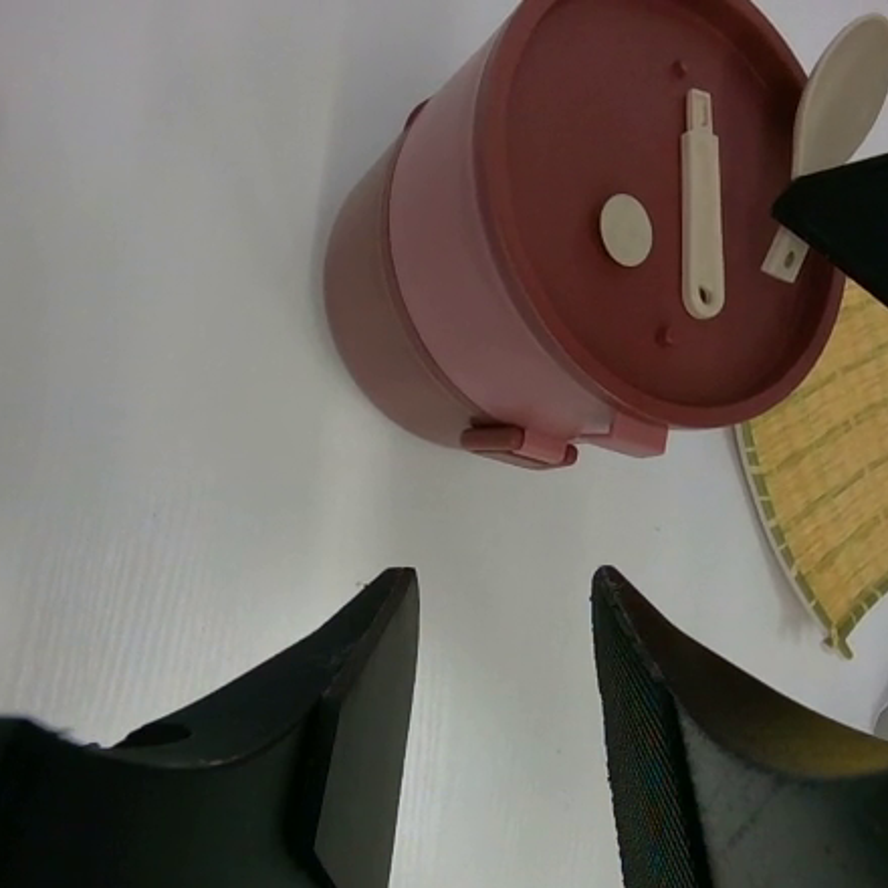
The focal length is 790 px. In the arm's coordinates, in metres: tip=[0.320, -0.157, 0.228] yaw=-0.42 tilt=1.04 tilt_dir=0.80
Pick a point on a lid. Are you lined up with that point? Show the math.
Lid: at (594, 81)
Spot straight below the gripper: (250, 565)
Gap right in the image: about 0.060 m
Gap up in the image: about 0.145 m
Image right, in the arm's axes = (cos(yaw), sin(yaw)) = (cos(-0.42), sin(-0.42)) = (0.913, -0.408)
Image up, in the arm's axes = (-sin(yaw), cos(yaw)) = (0.408, 0.913)
Move = gap right * image right + gap up * image up = 0.060 * (0.913, -0.408) + 0.145 * (0.408, 0.913) = (0.114, 0.108) m
New position = tip + move = (0.320, -0.157) + (0.114, 0.108) = (0.434, -0.049) m
Distance to move = sqrt(0.114^2 + 0.108^2) = 0.157 m
Lined up (within 0.02 m)? 0.157 >= 0.02, so no
